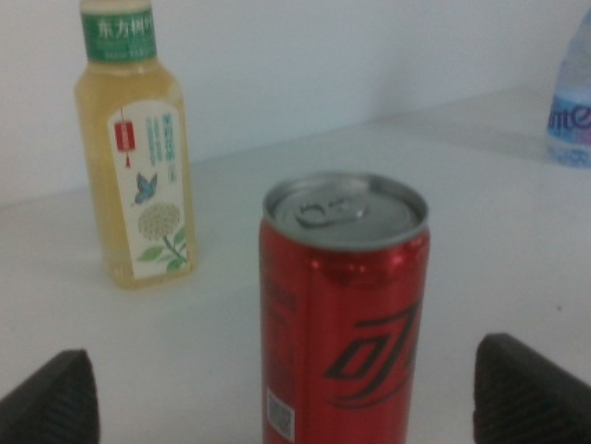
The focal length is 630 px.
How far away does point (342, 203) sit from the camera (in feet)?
0.69

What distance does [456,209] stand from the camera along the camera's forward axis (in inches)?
21.12

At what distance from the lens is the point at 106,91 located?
36.3 cm

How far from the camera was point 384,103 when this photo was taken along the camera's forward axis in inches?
28.25

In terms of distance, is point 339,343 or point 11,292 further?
point 11,292

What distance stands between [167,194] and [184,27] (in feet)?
0.72

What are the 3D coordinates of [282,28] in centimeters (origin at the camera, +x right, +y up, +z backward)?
(-1.2, 18.6, -60.9)

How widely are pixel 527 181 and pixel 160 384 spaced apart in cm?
39.1

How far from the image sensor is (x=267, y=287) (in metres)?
0.20

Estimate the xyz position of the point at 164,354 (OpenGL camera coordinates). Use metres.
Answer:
(-0.078, -0.079, -0.374)

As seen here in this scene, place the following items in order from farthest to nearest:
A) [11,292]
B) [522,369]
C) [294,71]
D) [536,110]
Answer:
[536,110]
[294,71]
[11,292]
[522,369]

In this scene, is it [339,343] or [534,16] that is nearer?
[339,343]

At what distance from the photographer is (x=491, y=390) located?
0.11m

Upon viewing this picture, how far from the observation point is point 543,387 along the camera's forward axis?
95 mm

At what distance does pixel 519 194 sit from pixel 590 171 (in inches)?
3.55

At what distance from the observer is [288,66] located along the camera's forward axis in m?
0.63

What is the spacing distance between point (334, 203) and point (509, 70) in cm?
66.9

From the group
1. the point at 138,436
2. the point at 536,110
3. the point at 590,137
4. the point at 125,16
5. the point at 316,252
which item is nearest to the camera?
the point at 316,252

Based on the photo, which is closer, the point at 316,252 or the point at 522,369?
the point at 522,369

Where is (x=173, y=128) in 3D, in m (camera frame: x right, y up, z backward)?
(-0.075, 0.057, -0.383)

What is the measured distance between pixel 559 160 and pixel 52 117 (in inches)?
18.22

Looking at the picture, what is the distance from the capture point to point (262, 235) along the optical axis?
0.20 metres

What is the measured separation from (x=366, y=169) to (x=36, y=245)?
30.9cm
